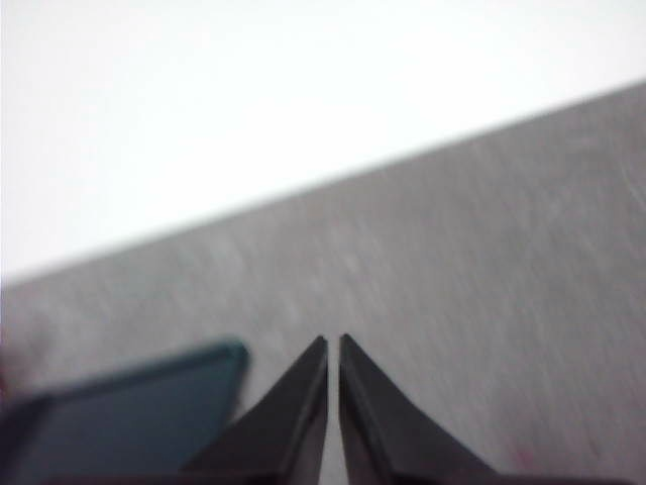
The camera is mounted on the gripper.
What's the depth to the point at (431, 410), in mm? about 300 mm
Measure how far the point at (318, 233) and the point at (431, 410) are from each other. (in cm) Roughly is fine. about 33 cm
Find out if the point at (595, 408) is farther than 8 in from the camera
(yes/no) yes
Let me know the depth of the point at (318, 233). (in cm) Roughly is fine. about 59 cm
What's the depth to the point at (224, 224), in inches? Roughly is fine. about 29 in
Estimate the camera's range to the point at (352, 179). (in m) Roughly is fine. about 0.73 m
